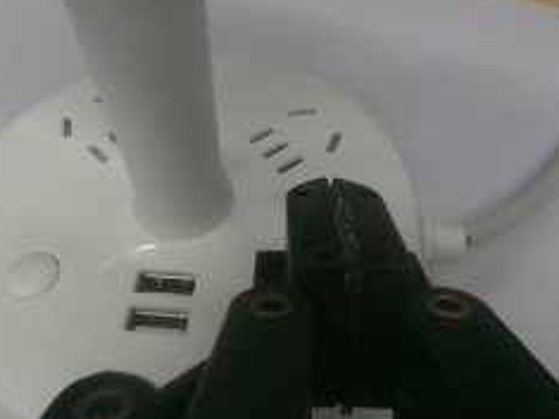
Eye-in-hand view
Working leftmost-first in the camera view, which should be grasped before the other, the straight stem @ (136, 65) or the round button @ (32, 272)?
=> the round button
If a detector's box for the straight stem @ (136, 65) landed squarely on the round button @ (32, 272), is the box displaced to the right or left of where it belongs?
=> left
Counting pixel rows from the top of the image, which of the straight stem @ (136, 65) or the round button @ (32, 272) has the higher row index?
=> the round button
